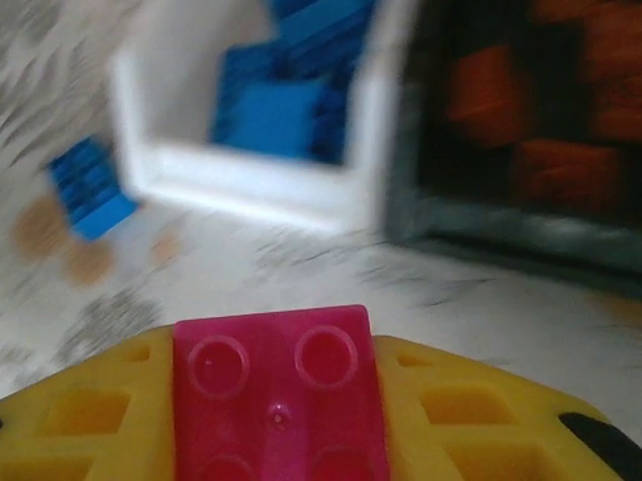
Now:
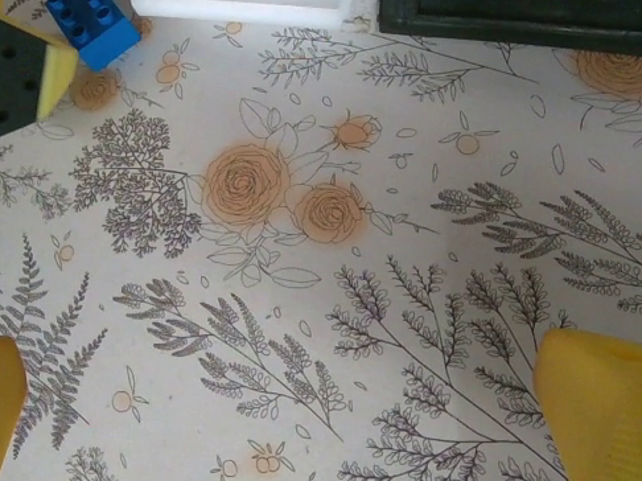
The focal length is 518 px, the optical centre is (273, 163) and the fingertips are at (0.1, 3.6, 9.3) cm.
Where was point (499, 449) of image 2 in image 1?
out of view
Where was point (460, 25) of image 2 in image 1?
[464, 249]
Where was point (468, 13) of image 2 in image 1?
[472, 239]
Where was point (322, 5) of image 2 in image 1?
[323, 209]
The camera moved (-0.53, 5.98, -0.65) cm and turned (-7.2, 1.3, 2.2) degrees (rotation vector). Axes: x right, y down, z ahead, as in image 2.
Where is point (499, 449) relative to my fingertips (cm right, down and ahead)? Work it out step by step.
Same point in image 1: out of view, so can't triangulate
Estimated depth: about 17.4 cm
Right of the camera: about 7.7 cm
Down from the camera: about 9.8 cm
From the fingertips = (right, down, depth) - fingertips = (7.7, 9.8, 17.4) - (0.1, 3.6, 9.3) = (7.6, 6.2, 8.1) cm
If I closed now, would that point be between the fingertips? no
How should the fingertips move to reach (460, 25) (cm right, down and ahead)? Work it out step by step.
Same point in image 1: (464, 249)
Lens distortion: small
Corrected for the turn = (464, 249) rotated by (7.2, -1.3, -2.2) degrees = (450, 176)
Disparity in y = 176 - 25 = 151 px
Pixels from centre = 176 - 163 = 13 px
Depth = (focal length * move down - pixels from centre * move ahead) / disparity = (518 * 5.98 - 13 * (-0.65)) / 151 = (3097.64 - (-8.45)) / 151 = 3106.09 / 151 = 20.6 cm
Right of the camera = (x - centre x) * depth / focal length = (460 - 273) * 20.6 / 518 = 7.4 cm
Down from the camera = (y - centre y) * depth / focal length = (25 - 163) * 20.6 / 518 = -5.5 cm
From the fingertips = (right, down, depth) - fingertips = (7.4, -5.5, 20.6) - (0.1, 3.6, 9.3) = (7.3, -9.1, 11.3) cm
If I closed now, would that point be between the fingertips? no
